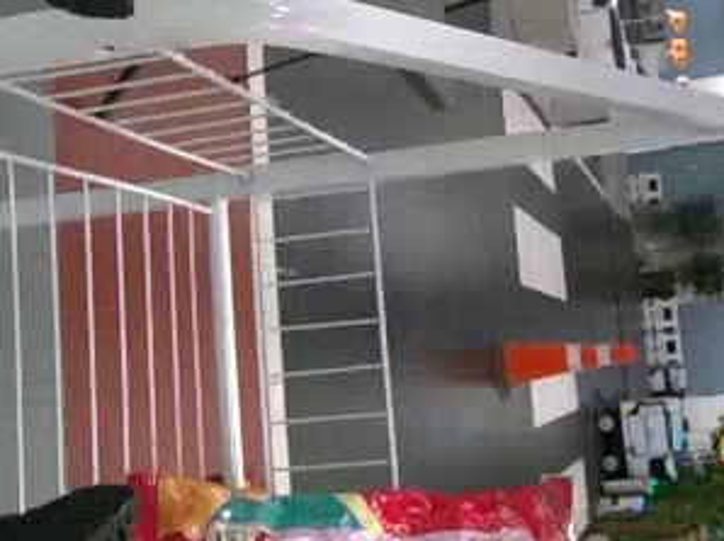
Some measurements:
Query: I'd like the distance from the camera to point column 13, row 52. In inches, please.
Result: Its depth is about 13.0 in.
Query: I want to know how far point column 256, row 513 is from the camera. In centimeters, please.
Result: Roughly 47.8 cm from the viewpoint.
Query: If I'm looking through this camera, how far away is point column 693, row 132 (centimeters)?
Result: 49.2 cm, roughly.
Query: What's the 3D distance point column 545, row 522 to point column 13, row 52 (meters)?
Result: Roughly 0.355 m in a straight line.
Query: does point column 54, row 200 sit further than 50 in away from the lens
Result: Nope.
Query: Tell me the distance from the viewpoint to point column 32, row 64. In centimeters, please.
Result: Approximately 33.3 cm.
